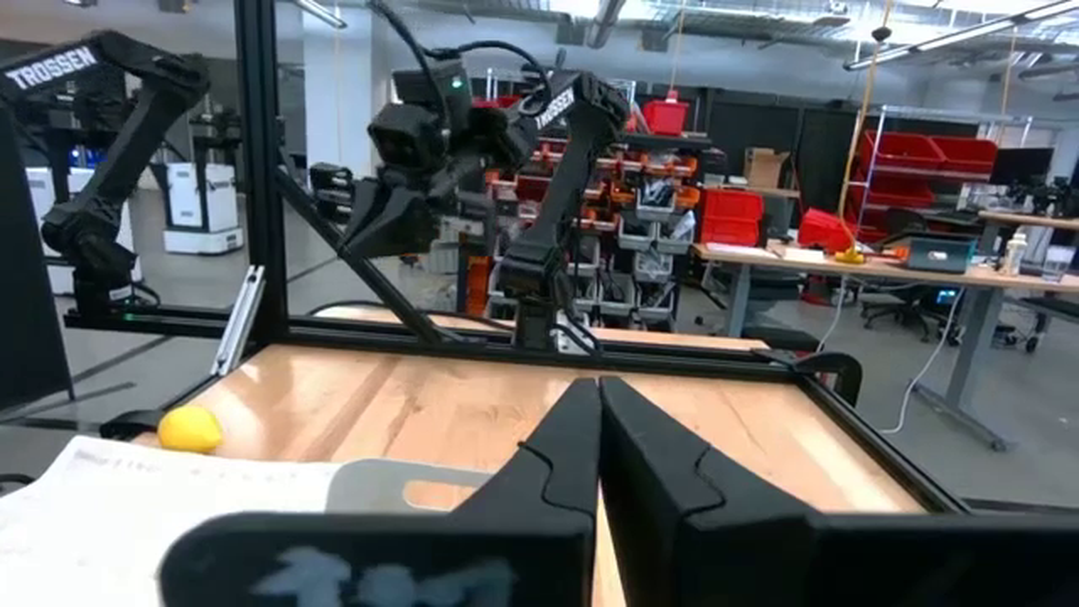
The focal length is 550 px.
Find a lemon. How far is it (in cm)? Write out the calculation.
Pixel: (189, 429)
Endpoints: (190, 405), (190, 451)
Size in the image = 451 − 405 = 46 px
Actual size ≈ 4.1 cm
Distance = focal length × actual size / size in the image = 550 × 4.1 / 46 = 49.0 cm
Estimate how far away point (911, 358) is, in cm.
345.4
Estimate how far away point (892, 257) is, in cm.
243.9
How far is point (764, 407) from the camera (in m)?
0.674
